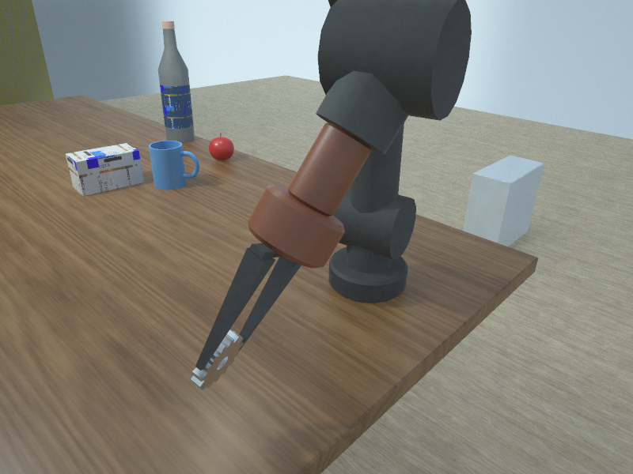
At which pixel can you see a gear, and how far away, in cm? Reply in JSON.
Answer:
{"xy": [218, 361], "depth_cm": 41.6}

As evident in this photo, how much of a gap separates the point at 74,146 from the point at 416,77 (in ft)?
3.808

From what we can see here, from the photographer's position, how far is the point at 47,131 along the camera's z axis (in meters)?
1.371

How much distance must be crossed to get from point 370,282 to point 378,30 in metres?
0.363

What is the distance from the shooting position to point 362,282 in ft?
2.098

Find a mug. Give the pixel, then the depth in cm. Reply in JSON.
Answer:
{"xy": [170, 164], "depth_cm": 97.8}

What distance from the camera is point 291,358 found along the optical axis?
0.554m

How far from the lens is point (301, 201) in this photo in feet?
1.259

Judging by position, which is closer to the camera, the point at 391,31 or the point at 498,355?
the point at 391,31

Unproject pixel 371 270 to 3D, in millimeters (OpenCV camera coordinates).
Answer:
(75, 46, 654)

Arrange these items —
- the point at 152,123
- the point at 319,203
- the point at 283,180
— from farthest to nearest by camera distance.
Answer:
the point at 152,123
the point at 283,180
the point at 319,203

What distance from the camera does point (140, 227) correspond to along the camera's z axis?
33.14 inches

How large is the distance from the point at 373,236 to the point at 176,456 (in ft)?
1.096

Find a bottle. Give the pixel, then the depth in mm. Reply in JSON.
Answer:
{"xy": [175, 89], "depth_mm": 1233}

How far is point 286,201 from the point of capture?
37.1cm

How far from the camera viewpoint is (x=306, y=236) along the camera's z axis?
1.218 ft

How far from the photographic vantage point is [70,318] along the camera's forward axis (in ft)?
2.002

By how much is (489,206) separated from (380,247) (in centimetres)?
179.9

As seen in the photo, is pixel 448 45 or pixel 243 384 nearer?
pixel 448 45

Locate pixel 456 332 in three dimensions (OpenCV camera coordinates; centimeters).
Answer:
(17.7, 12.2, 60.5)

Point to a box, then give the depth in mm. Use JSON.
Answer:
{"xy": [104, 168], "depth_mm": 967}
